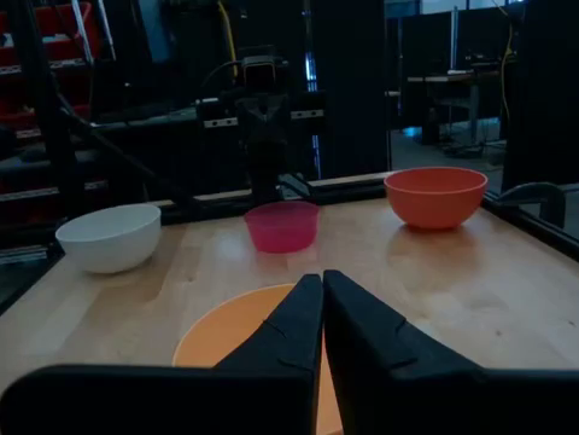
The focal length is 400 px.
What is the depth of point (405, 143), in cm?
474.9
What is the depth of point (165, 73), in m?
1.158
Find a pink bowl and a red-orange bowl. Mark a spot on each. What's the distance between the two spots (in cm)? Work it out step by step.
Pink bowl: at (281, 222), depth ≈ 58.3 cm
Red-orange bowl: at (434, 193), depth ≈ 54.8 cm
Offset across the image ≈ 21.7 cm
Depth offset = 58.3 - 54.8 = 3.5 cm
Total distance = √(offset across the image² + depth offset²) = √(21.7² + 3.5²) = 22.0 cm
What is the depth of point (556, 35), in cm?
259.8
